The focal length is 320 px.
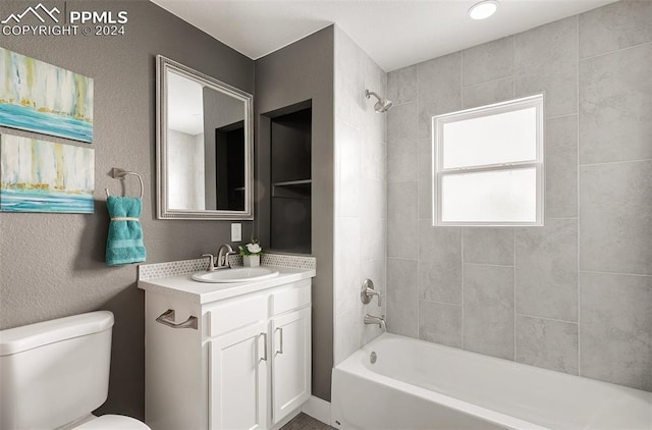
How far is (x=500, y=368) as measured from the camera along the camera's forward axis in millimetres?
2084

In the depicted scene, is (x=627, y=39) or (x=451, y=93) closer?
(x=627, y=39)

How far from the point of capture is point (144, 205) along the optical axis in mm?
1767

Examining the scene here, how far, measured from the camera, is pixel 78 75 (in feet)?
4.99

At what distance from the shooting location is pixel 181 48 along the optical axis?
197 cm

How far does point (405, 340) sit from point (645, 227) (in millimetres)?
1620

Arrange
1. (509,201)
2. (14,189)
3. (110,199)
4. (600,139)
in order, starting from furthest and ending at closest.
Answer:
(509,201) → (600,139) → (110,199) → (14,189)

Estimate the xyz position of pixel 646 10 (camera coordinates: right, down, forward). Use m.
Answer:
(1.75, -1.11, 1.73)

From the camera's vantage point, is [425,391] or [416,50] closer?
[425,391]

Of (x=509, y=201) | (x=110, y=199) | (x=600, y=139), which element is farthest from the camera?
(x=509, y=201)

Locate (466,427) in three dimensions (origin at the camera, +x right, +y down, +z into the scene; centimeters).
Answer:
(67, 102, 152)

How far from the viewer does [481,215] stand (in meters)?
2.31

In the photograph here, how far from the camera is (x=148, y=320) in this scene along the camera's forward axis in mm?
1729

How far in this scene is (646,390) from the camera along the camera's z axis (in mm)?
1738

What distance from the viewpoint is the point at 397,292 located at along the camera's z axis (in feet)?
8.50

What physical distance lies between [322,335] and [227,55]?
2061 mm

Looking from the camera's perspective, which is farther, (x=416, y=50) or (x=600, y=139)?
(x=416, y=50)

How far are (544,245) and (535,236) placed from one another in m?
0.07

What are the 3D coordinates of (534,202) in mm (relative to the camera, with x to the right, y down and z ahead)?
(1378, -84, 2094)

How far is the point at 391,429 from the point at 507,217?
1544 millimetres

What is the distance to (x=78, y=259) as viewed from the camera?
4.99ft

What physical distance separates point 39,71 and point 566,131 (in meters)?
2.79

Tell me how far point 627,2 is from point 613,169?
0.93m
